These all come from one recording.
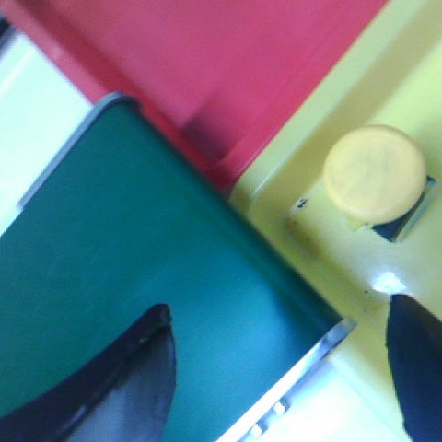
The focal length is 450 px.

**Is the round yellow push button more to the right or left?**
Right

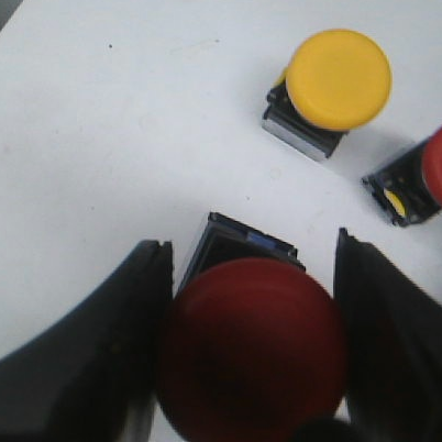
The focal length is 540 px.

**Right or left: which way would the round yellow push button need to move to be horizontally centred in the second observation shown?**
Left

